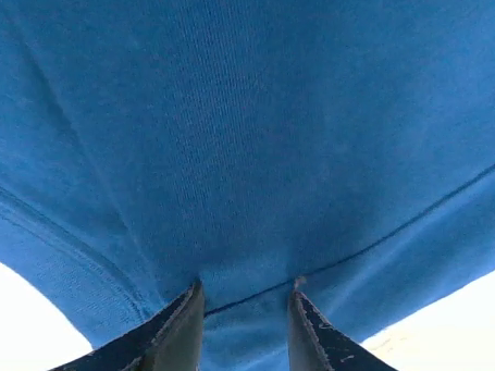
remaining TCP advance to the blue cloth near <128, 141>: 1.3 centimeters.
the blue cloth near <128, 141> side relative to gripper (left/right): Left.
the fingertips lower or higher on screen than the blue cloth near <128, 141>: Lower.
